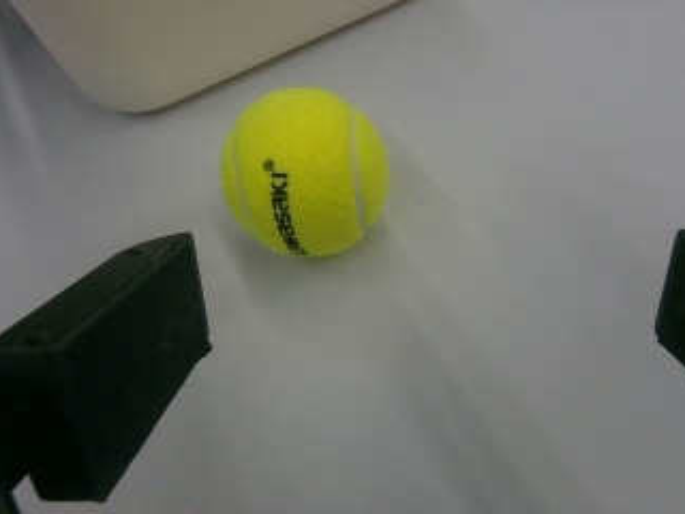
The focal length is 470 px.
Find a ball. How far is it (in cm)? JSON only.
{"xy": [305, 170], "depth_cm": 16.0}
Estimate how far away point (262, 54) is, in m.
0.263
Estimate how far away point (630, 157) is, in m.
0.238
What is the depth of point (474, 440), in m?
0.170
